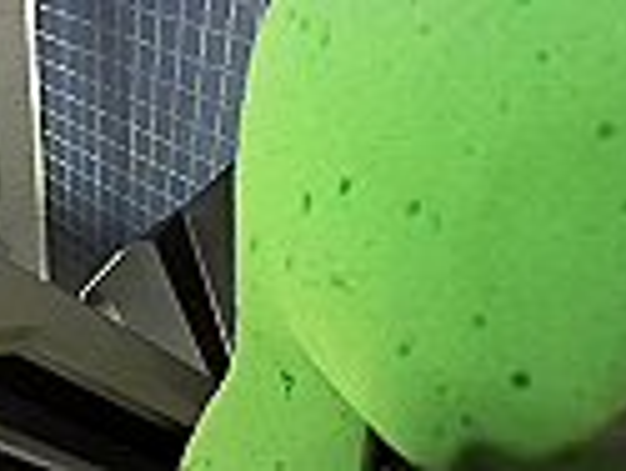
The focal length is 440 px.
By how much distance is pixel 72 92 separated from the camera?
947mm

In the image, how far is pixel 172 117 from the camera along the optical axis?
0.808m

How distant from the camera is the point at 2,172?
1.031 meters

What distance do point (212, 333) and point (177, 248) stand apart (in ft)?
0.333

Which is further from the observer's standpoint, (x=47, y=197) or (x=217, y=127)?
(x=47, y=197)

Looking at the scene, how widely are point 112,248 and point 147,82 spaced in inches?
16.00

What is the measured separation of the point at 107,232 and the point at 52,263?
29.3 cm

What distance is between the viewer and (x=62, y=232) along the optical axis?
1.124m

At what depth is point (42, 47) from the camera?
96.3 centimetres

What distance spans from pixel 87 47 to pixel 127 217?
34.3cm

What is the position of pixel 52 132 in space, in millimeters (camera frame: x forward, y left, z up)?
(1026, 589, 233)

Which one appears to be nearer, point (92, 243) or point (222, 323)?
point (222, 323)

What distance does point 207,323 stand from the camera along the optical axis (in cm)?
48.0

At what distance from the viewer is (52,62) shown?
0.957 meters

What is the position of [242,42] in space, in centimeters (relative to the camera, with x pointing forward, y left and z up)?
(68.1, 10.7, 29.6)

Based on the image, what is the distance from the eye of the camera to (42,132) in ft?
3.443

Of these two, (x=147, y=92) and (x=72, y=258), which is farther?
(x=72, y=258)
